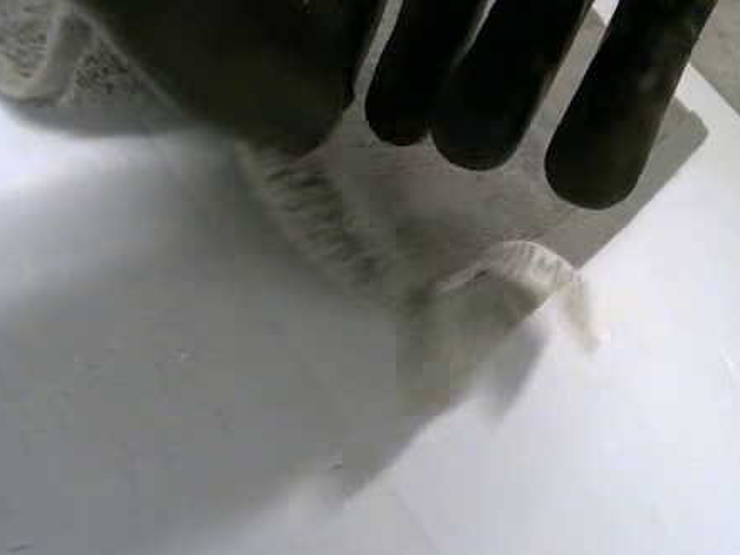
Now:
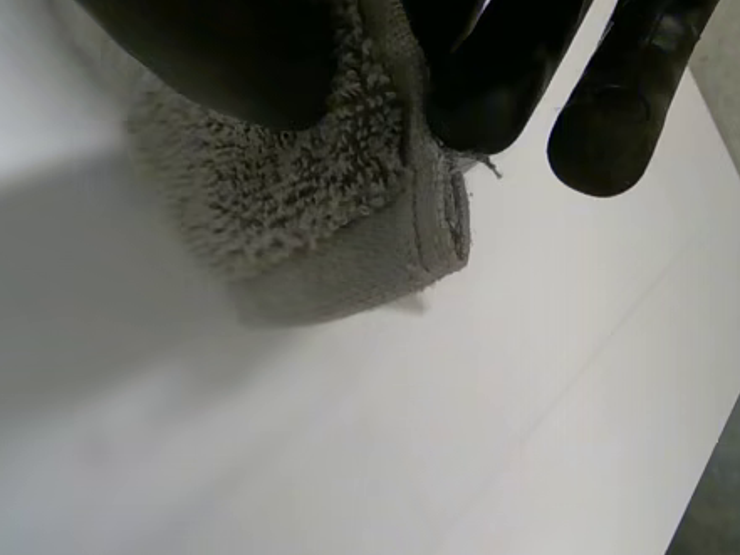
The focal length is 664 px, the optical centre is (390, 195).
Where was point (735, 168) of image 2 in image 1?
out of view
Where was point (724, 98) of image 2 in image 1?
out of view
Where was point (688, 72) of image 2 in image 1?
out of view
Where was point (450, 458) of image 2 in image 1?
out of view
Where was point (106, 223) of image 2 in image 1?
out of view
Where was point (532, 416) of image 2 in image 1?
out of view
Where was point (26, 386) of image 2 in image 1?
out of view
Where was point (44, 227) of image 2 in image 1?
out of view
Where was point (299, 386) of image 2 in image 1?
out of view
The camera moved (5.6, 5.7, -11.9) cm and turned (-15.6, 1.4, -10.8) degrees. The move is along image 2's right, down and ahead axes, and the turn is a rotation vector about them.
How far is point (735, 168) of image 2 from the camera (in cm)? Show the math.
Match in image 1: out of view, so can't triangulate
Depth ≈ 68.0 cm
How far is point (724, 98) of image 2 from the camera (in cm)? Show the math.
Match in image 1: out of view, so can't triangulate
Depth ≈ 66.9 cm
